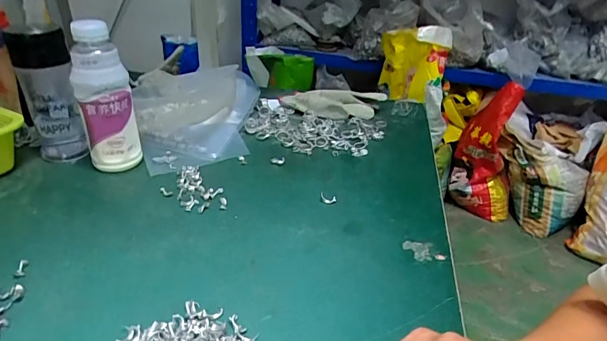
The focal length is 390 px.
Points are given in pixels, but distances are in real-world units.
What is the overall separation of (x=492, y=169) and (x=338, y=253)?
4.926ft

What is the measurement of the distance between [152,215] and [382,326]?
29.6cm

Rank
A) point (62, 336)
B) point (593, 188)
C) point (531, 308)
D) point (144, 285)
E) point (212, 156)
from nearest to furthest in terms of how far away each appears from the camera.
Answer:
point (62, 336), point (144, 285), point (212, 156), point (531, 308), point (593, 188)

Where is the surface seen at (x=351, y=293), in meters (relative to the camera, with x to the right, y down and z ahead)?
(0.048, 0.122, 0.386)

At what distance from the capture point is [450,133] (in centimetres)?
182.3

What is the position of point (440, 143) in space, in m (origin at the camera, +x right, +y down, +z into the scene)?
(0.636, -0.127, 1.808)

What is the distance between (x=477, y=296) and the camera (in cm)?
132.0

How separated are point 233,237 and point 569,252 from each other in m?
1.631

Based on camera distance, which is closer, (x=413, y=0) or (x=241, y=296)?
(x=241, y=296)

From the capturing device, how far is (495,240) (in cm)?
168.6

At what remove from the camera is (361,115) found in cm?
75.8

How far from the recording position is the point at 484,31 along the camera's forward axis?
1.654m

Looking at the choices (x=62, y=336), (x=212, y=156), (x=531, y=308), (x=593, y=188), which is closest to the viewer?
(x=62, y=336)

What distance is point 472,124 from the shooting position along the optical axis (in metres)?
1.695

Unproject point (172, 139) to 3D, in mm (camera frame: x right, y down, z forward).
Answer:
(-207, -49, 618)

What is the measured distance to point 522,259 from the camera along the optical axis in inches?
60.80

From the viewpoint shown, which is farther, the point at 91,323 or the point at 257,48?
the point at 257,48

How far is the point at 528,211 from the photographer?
1.698m

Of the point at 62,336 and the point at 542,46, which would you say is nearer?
the point at 62,336

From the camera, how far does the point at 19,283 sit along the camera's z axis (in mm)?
370

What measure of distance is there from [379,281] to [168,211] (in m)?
0.266

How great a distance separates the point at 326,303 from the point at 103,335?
0.197 meters

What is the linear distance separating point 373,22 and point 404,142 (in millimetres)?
1262
